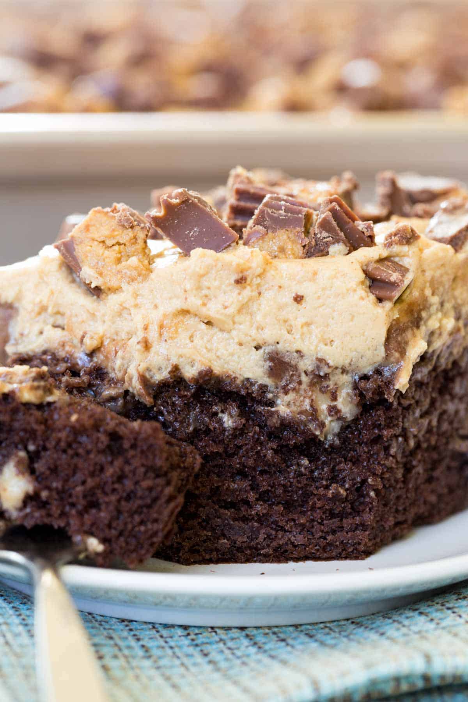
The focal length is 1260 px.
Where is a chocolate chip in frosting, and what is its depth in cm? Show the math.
Location: (191, 222)
Opposite edges: (153, 210), (233, 242)
Size in the image = √((233 − 153)² + (242 − 210)²) = 86 px
Actual size ≈ 1.3 cm
Depth = focal length × actual size ÷ size in the image = 1260 × 1.3 ÷ 86 = 19.0 cm
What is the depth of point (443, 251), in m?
0.196
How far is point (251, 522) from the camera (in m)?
0.196
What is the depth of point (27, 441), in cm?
17.5
